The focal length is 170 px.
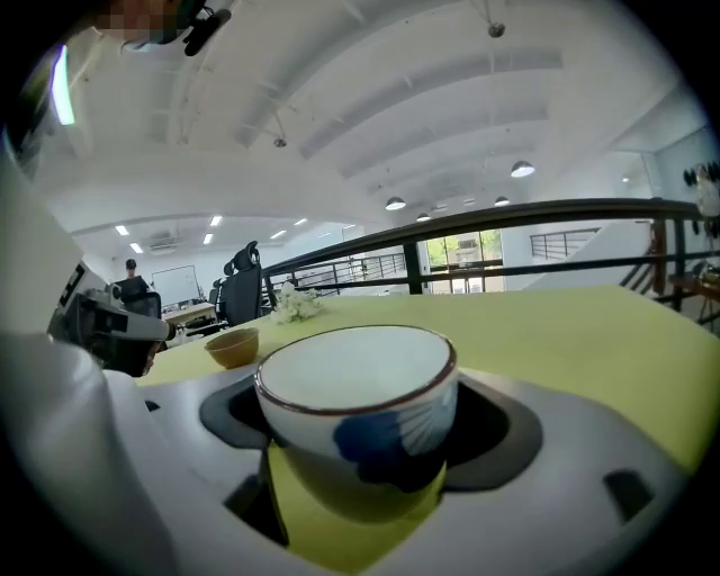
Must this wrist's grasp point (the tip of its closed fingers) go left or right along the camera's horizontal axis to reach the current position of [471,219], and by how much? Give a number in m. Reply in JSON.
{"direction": "right", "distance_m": 0.393}

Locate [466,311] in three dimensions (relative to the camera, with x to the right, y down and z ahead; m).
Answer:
(0.232, 0.056, 0.344)

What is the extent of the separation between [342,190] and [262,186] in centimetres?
225.0

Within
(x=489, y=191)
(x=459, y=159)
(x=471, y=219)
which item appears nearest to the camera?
(x=471, y=219)

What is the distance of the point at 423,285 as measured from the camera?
727mm

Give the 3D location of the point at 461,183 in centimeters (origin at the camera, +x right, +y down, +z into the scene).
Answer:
(305.3, -314.2, 432.1)

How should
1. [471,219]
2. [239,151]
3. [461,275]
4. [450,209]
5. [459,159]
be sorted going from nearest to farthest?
[471,219] → [461,275] → [239,151] → [459,159] → [450,209]

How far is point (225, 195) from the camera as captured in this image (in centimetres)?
219.9

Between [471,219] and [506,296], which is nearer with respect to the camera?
[506,296]

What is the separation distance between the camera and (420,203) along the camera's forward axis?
552.2 centimetres

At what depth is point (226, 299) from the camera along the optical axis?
4.524 ft

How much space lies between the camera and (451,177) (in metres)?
4.158

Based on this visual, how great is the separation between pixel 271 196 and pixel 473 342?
377.8cm

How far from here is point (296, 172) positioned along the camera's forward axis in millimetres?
3228

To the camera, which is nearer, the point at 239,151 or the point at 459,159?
the point at 239,151

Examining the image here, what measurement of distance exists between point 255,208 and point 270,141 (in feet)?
4.473

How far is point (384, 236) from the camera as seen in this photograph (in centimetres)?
72.7

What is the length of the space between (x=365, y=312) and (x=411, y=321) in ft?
0.534

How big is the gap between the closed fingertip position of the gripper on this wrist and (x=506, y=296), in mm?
461

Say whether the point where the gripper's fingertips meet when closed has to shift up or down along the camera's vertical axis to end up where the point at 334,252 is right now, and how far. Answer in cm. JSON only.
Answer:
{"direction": "up", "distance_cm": 23.7}

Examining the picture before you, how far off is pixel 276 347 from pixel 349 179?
5267 mm

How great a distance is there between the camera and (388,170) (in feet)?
13.544

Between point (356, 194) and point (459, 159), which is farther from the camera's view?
point (356, 194)

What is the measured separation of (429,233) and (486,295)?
32.8 centimetres

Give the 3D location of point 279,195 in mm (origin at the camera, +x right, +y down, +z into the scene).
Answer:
(-1677, -1843, 3002)

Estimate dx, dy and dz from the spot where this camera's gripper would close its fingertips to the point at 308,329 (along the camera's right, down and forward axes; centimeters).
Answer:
(-13.3, 6.0, 31.9)

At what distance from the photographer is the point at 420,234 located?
2.125ft
